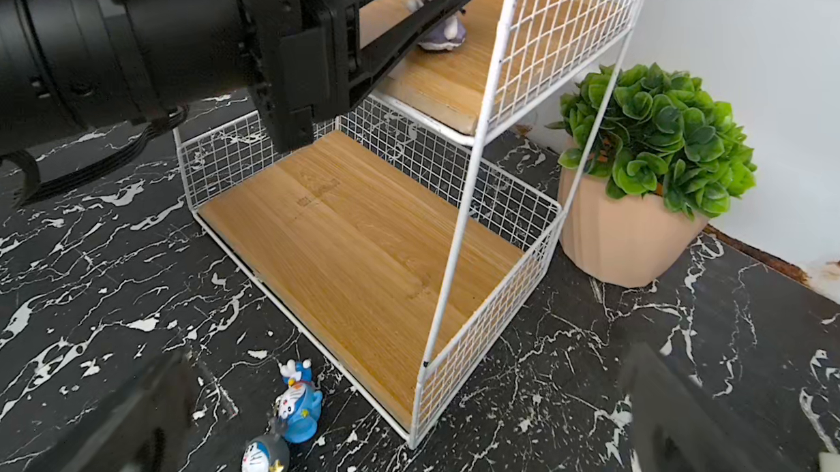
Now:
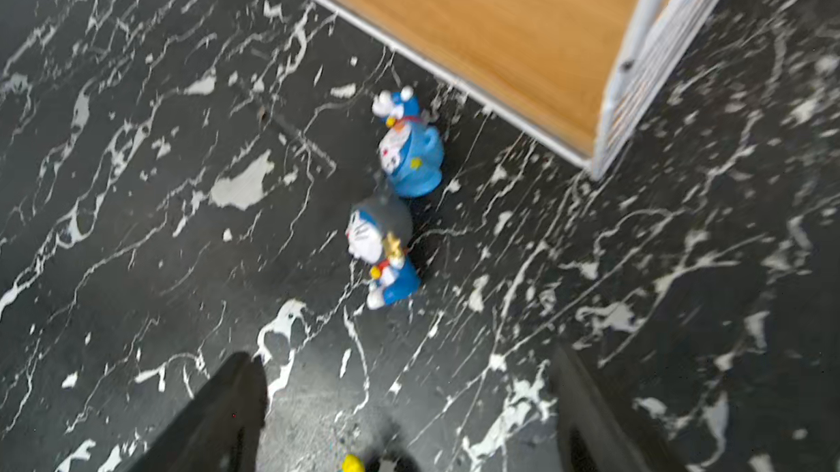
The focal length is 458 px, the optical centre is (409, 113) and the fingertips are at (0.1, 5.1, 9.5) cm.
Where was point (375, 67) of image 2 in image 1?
[284, 341]
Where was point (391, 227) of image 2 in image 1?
[278, 457]
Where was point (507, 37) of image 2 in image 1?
[373, 340]
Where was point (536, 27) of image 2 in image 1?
[391, 338]
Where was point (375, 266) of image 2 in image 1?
out of view
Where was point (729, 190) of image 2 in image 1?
[483, 469]
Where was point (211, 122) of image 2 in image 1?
[143, 355]
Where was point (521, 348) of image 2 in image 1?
out of view
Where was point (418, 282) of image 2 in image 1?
out of view
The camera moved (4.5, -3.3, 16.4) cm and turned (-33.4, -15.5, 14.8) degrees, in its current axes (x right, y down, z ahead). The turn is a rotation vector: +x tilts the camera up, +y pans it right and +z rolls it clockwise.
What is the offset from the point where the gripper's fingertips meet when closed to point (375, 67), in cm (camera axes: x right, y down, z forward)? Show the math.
Match in image 1: (284, 341)
Lens distortion: small, but non-square pixels can throw off triangulation
Estimated depth ~ 25.6 cm
Right of the camera ~ -1.9 cm
Down from the camera ~ -2.4 cm
From the fingertips = (right, down, depth) - fingertips = (-1.9, -2.4, 25.6) - (0.1, 5.1, 9.5) = (-2.0, -7.5, 16.1) cm
Would the fingertips close on that exact spot? no
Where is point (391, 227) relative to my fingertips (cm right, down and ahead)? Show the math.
Match in image 1: (278, 457)
Lens distortion: small, but non-square pixels can throw off triangulation
Estimated depth ~ 19.3 cm
Right of the camera ~ -0.8 cm
Down from the camera ~ 4.5 cm
From the fingertips = (right, down, depth) - fingertips = (-0.8, 4.5, 19.3) - (0.1, 5.1, 9.5) = (-0.9, -0.6, 9.8) cm
Would the fingertips close on that exact spot? no
